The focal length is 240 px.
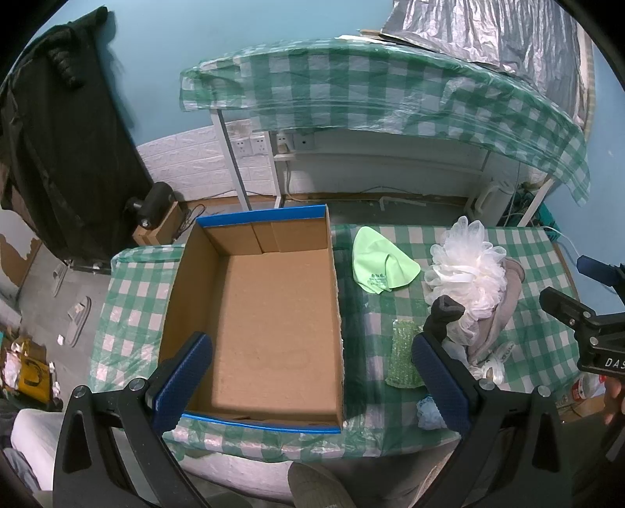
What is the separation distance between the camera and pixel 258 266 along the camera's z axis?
0.45 m

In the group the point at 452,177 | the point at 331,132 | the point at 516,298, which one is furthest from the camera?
the point at 452,177

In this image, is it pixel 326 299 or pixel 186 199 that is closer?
pixel 326 299

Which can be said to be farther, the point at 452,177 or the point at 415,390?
the point at 452,177

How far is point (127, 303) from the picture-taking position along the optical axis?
1.370ft

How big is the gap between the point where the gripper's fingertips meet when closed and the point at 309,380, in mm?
241

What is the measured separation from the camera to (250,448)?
26.0cm

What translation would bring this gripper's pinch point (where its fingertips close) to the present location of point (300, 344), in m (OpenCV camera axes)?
(-0.017, 0.092, 0.230)

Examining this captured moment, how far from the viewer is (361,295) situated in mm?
387

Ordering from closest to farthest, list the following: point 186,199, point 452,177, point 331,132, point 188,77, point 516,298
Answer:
1. point 516,298
2. point 188,77
3. point 331,132
4. point 452,177
5. point 186,199

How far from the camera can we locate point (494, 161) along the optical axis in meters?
0.72

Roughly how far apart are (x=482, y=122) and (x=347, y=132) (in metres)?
0.54

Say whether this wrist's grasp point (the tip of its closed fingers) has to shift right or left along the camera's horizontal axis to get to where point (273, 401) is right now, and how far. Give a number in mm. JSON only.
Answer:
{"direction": "left", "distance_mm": 56}

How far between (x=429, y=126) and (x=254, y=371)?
0.54 meters

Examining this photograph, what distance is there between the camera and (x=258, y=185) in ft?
3.44

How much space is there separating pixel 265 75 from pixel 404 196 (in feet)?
2.87

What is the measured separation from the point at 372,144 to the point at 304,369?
82.7 centimetres

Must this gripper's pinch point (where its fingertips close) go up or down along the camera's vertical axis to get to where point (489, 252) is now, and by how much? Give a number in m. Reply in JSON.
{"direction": "up", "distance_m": 0.051}

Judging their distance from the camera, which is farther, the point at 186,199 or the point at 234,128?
the point at 186,199

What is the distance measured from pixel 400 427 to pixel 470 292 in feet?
0.72

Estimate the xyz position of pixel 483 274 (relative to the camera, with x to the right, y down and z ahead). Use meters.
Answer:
(0.256, 0.017, 0.292)

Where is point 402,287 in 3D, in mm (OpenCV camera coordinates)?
(160, 42, 402)

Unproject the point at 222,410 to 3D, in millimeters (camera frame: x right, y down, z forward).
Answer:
(-137, 227, 301)

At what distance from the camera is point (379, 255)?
0.38m

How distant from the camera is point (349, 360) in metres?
0.34

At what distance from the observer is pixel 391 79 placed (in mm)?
325

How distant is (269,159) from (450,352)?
2.917 feet
